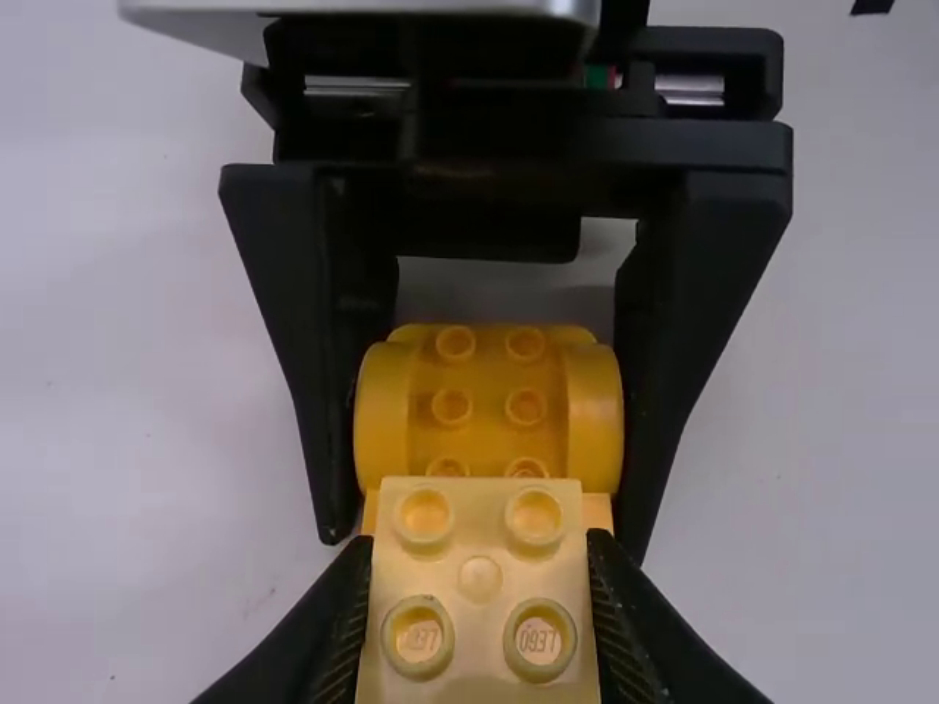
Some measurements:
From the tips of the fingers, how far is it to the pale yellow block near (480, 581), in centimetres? Around 0.9cm
